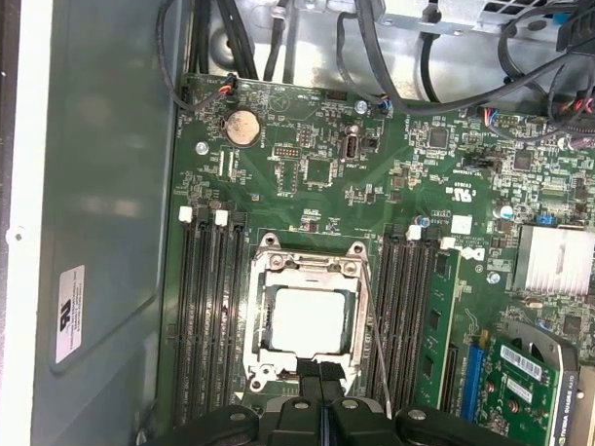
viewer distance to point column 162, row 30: 194 mm
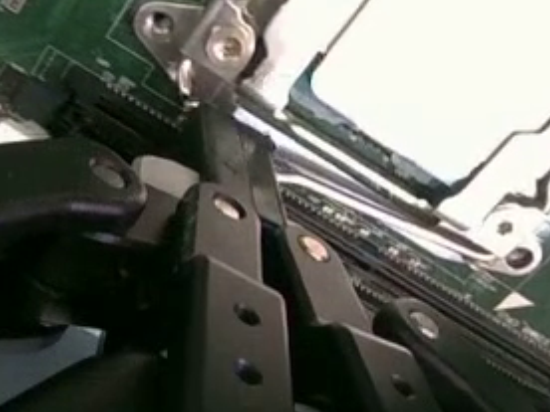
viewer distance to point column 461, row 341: 126 mm
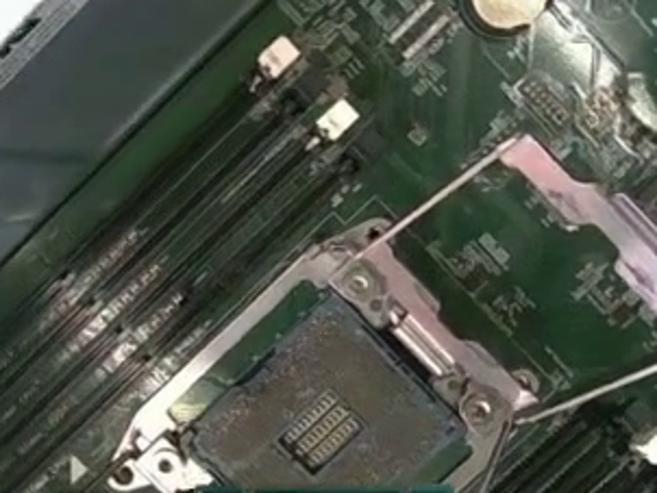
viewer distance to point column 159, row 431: 232 mm
